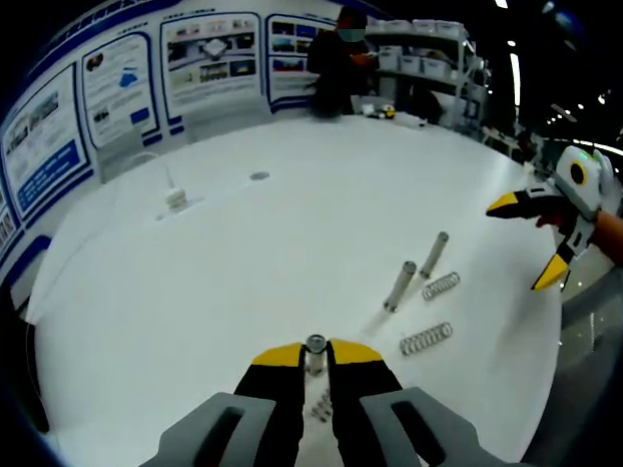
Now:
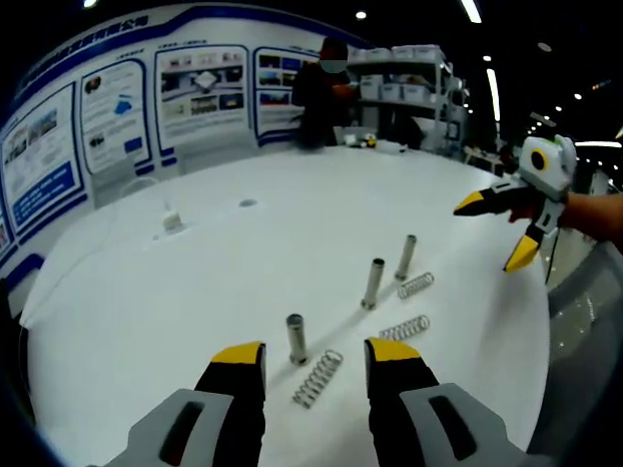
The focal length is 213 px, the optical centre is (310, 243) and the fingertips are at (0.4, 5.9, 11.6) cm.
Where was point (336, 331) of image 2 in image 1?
[356, 335]
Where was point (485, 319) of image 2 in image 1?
[504, 328]
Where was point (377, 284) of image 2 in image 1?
[404, 288]
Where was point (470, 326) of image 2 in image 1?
[490, 336]
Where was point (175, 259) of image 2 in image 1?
[180, 242]
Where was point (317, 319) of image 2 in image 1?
[335, 319]
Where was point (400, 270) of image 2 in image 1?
[425, 267]
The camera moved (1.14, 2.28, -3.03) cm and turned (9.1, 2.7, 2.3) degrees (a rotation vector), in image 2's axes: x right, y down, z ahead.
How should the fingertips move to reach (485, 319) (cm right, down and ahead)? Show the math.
Same point in image 1: (504, 328)
Lens distortion: too large to triangulate
Depth ≈ 17.4 cm
Right of the camera ≈ 20.4 cm
Down from the camera ≈ 8.8 cm
Offset = (right, down, depth) - fingertips = (20.4, 8.8, 17.4) - (0.4, 5.9, 11.6) = (20.0, 2.9, 5.8) cm
Between the fingers? no
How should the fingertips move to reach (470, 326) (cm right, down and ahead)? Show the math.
Same point in image 1: (490, 336)
Lens distortion: too large to triangulate
Depth ≈ 17.2 cm
Right of the camera ≈ 17.5 cm
Down from the camera ≈ 9.1 cm
Offset = (right, down, depth) - fingertips = (17.5, 9.1, 17.2) - (0.4, 5.9, 11.6) = (17.1, 3.2, 5.6) cm
Between the fingers? no
